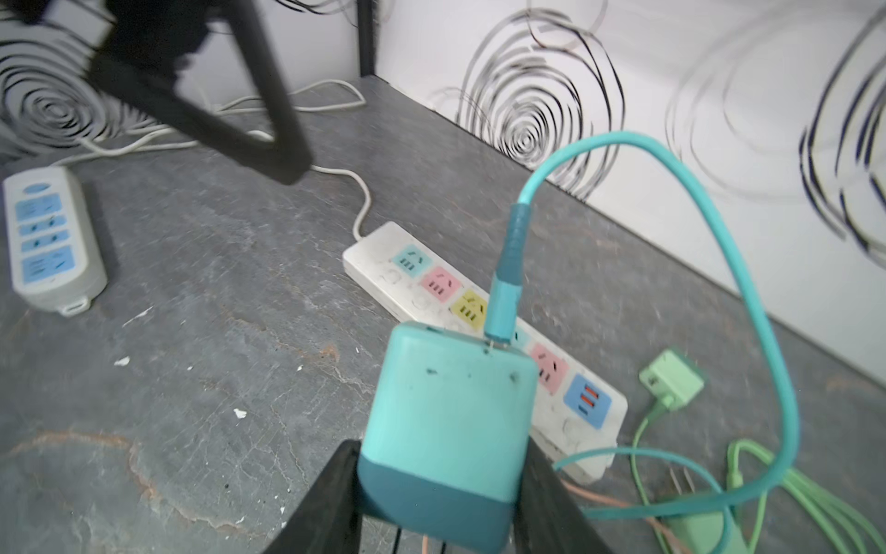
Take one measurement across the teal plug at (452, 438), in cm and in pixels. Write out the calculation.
True size: about 4.0 cm
Opposite edges: (369, 416), (524, 457)
Apparent size = sqrt((524 - 369)^2 + (457 - 416)^2) = 160 px
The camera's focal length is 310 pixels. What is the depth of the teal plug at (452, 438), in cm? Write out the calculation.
Distance = focal length * true size / apparent size = 310 * 4.0 / 160 = 7.8 cm
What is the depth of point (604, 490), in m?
0.257
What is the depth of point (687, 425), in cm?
29.9
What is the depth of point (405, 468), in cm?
7.6
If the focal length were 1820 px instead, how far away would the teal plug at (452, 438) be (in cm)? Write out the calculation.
Distance = focal length * true size / apparent size = 1820 * 4.0 / 160 = 45.5 cm
